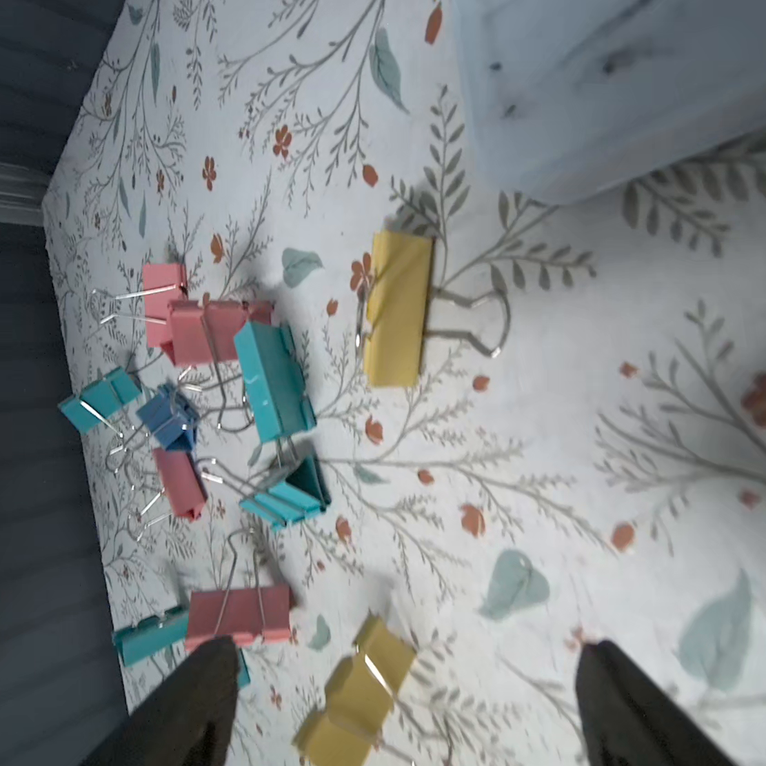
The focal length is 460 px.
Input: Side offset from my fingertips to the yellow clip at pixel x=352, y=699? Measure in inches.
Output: Roughly 0.9in left for the yellow clip at pixel x=352, y=699.
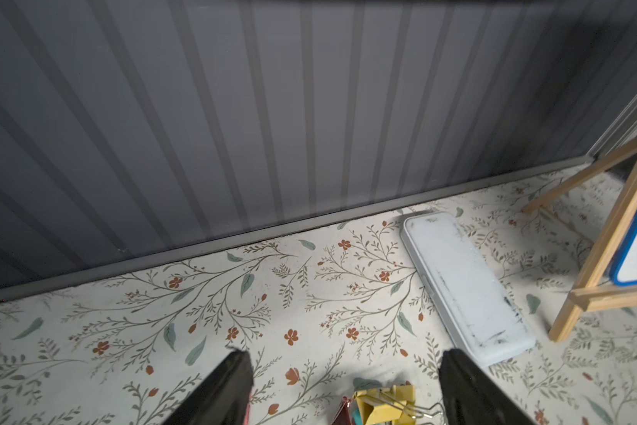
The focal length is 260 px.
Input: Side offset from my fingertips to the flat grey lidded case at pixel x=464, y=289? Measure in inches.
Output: Roughly 6.1in right for the flat grey lidded case at pixel x=464, y=289.
